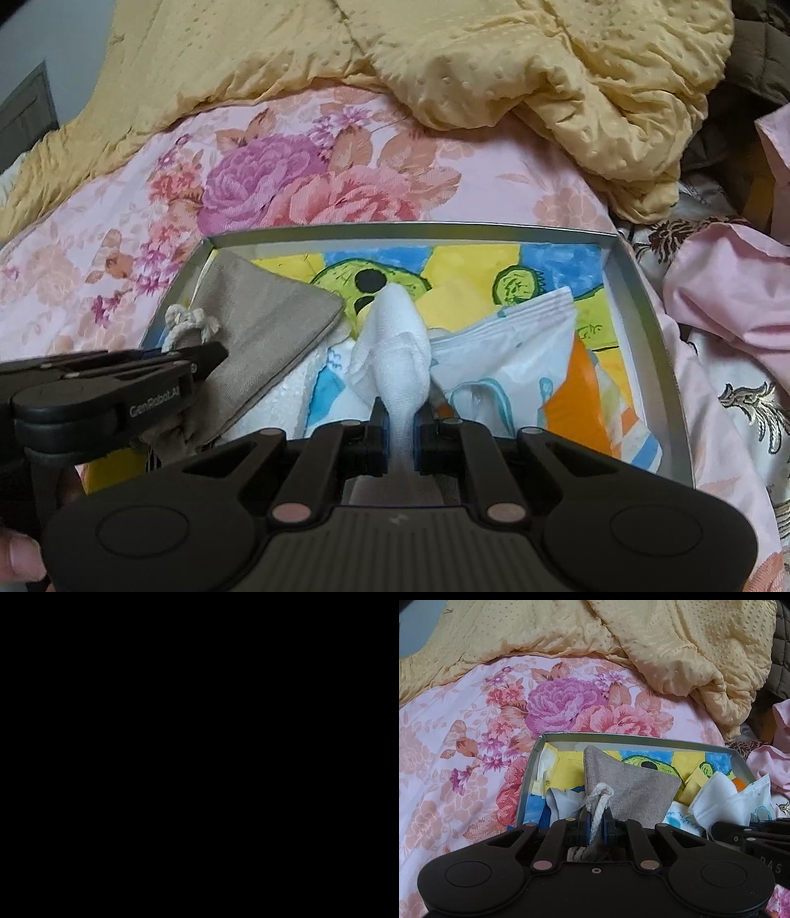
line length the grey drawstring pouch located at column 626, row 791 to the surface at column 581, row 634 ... 341 mm
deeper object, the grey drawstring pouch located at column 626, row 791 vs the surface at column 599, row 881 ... the grey drawstring pouch located at column 626, row 791
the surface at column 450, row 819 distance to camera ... 150 mm
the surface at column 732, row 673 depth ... 292 mm
